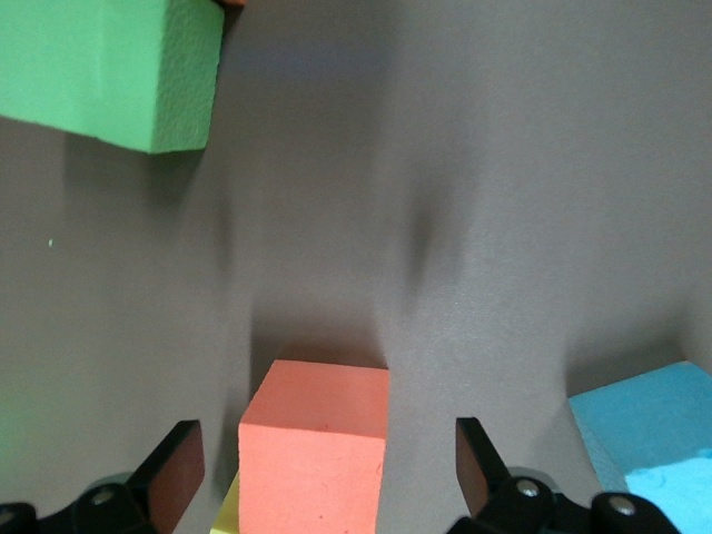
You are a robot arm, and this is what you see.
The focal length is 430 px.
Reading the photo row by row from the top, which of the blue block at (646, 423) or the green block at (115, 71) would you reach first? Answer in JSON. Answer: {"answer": "the green block"}
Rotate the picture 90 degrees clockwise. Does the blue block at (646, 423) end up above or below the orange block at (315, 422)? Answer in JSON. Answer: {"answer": "below"}
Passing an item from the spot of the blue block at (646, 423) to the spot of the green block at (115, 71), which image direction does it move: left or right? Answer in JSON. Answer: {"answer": "left"}
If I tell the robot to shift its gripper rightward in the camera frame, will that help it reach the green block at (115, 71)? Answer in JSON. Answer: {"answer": "no"}
